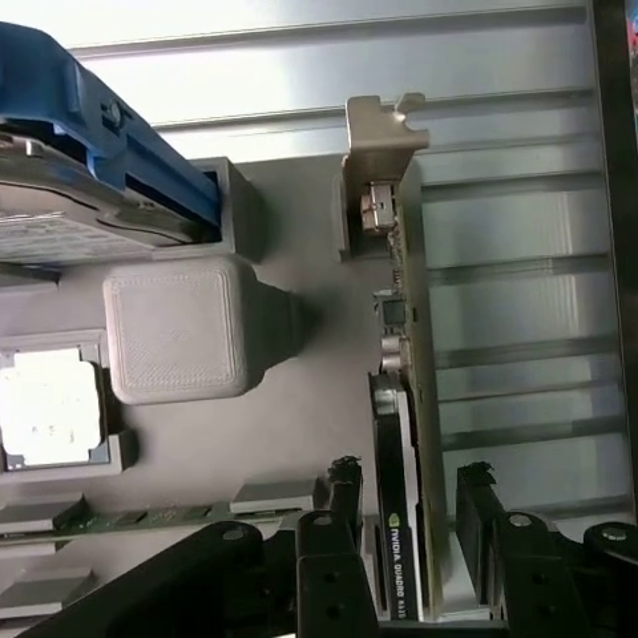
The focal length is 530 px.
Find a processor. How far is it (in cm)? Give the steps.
Location: (48, 410)
Opposite edges: (44, 352), (56, 464)
Size in pixels = sqrt((56 - 44)**2 + (464 - 352)**2) = 113 px
Actual size ~ 5.0 cm
Distance = focal length * actual size / size in pixels = 530 * 5.0 / 113 = 23.5 cm
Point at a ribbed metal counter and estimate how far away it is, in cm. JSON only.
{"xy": [516, 266], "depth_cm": 24.9}
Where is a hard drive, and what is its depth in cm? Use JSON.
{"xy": [51, 213], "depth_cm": 13.7}
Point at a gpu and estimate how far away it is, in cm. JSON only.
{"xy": [396, 399], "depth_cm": 17.1}
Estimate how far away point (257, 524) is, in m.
0.218
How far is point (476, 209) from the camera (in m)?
0.248
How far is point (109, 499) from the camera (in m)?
0.241
